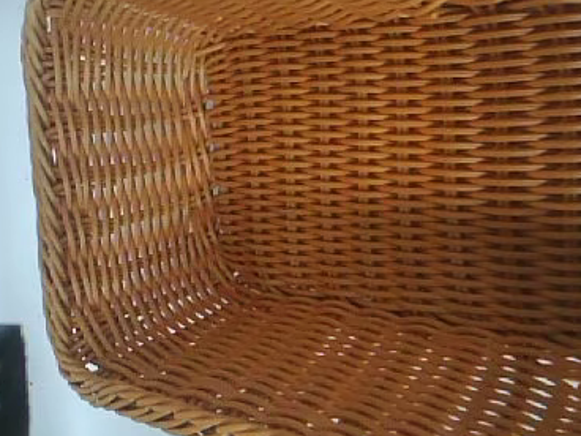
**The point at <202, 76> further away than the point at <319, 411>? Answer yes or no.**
yes

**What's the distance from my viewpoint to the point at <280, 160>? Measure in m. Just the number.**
0.36

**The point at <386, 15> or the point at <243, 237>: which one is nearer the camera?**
point at <386, 15>

